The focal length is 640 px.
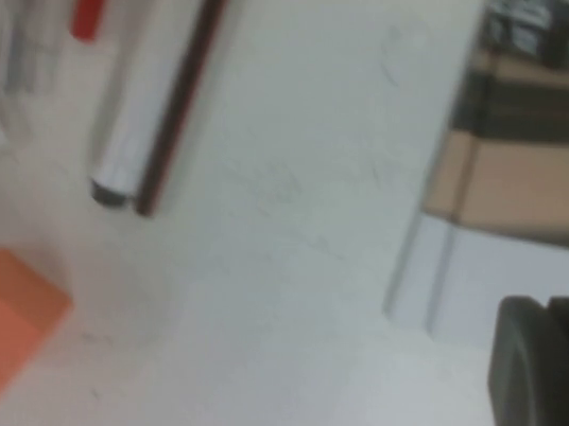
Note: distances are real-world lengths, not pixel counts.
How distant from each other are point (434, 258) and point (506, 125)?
6.0 centimetres

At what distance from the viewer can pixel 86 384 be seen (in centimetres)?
27.0

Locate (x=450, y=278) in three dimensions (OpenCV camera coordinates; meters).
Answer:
(0.069, 0.027, 0.264)

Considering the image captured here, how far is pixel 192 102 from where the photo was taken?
0.249 m

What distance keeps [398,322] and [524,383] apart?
191mm

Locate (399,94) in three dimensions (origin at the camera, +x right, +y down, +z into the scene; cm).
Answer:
(4.5, -4.6, 25.0)

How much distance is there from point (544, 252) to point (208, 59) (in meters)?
0.155

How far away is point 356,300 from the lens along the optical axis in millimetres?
266

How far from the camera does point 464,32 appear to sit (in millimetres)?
247

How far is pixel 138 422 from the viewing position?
27.4 cm

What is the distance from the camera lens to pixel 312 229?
25.9cm

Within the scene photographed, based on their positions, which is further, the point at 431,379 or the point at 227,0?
the point at 431,379

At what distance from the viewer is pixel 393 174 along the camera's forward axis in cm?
25.6

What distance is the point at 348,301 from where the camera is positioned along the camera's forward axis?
266 mm

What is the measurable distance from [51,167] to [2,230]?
32mm

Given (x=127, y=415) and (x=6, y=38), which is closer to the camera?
(x=6, y=38)

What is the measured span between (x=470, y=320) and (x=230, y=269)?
0.336ft

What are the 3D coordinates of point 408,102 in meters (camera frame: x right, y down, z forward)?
(0.048, -0.043, 0.251)

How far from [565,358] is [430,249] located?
178mm

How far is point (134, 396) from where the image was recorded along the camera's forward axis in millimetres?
271

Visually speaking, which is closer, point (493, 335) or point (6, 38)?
point (6, 38)
